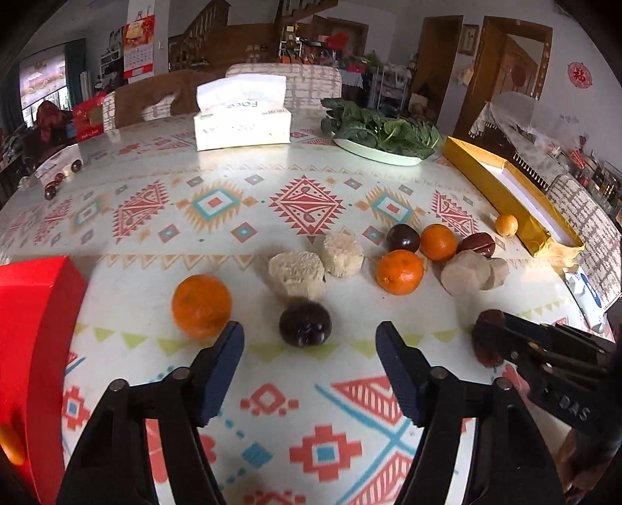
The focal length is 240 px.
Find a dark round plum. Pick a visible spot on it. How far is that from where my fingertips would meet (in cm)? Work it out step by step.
Where the fingertips would meet: at (309, 324), depth ≈ 13.1 cm
Dark round plum: at (305, 323), depth ≈ 12.3 cm
Forward = object depth − fingertip depth = 12.3 − 13.1 = -0.8 cm
Right of the fingertips ≈ -0.2 cm
Down from the fingertips ≈ -0.2 cm
Straight-line distance = √(forward² + right² + down²) = √((-0.8)² + (-0.2)² + (-0.2)²) = 0.8 cm
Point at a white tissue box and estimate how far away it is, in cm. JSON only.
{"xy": [247, 123], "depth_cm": 28.6}
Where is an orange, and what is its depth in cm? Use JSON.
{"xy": [201, 300], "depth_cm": 11.5}
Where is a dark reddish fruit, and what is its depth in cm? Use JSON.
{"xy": [400, 237], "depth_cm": 18.3}
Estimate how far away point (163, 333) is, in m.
0.13
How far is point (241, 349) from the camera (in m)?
0.11
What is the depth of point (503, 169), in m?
0.44
